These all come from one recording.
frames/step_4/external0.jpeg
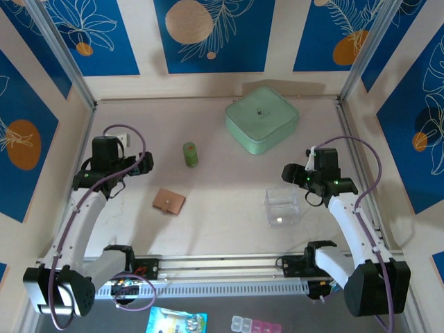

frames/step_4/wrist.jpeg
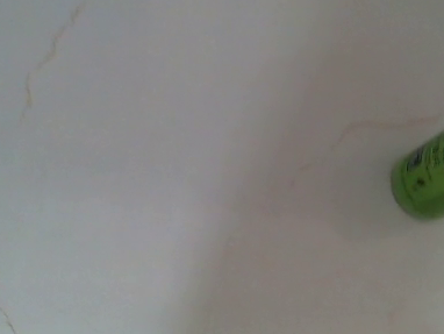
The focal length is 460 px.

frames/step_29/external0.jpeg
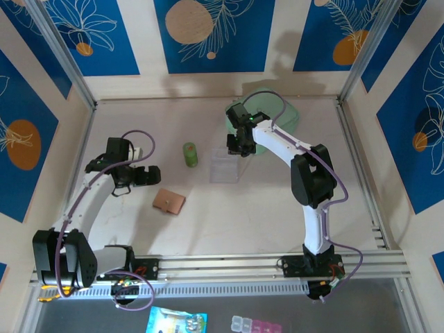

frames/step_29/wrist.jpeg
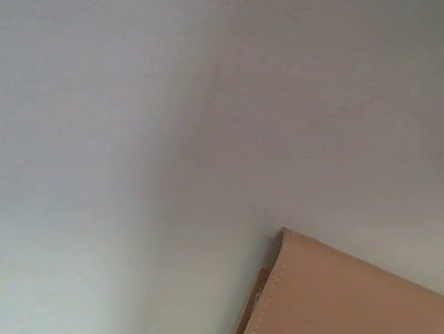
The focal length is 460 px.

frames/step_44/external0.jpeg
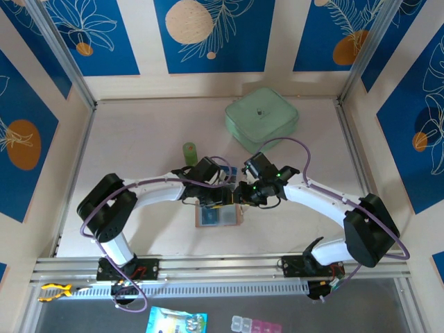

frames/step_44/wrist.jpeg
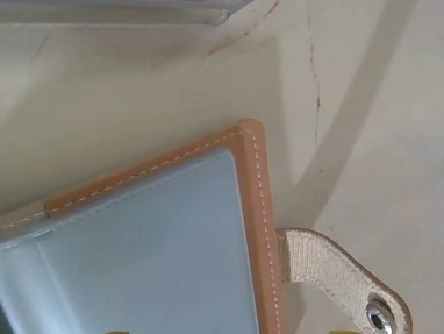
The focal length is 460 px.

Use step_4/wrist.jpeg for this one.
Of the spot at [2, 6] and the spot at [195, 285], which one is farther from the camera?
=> The spot at [2, 6] lies farther out.
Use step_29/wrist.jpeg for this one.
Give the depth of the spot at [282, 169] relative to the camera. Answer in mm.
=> Close to 200 millimetres.
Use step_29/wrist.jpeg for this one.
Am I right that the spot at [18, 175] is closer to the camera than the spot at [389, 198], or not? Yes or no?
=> yes
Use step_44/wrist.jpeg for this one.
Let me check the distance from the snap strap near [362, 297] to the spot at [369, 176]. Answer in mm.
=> ~58 millimetres
